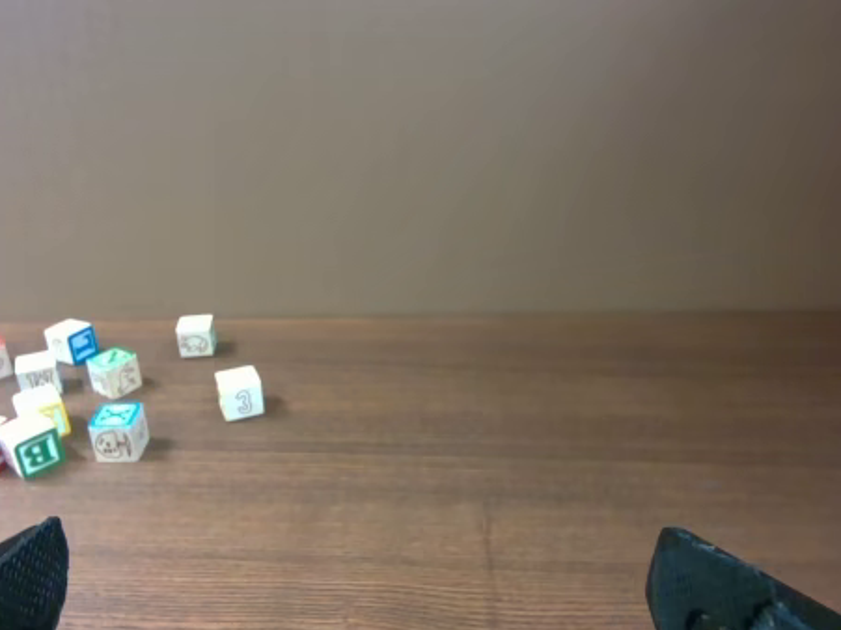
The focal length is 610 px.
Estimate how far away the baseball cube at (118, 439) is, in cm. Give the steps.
Actual size ≈ 4.0 cm
Opposite edges: (118, 403), (118, 461)
Size in pixels = 461 - 403 = 58 px
Distance from the camera = focal length × actual size / size in pixels = 610 × 4.0 / 58 = 42.1 cm
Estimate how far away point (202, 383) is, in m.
0.517
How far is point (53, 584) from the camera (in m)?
0.092
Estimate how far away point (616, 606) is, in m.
0.302
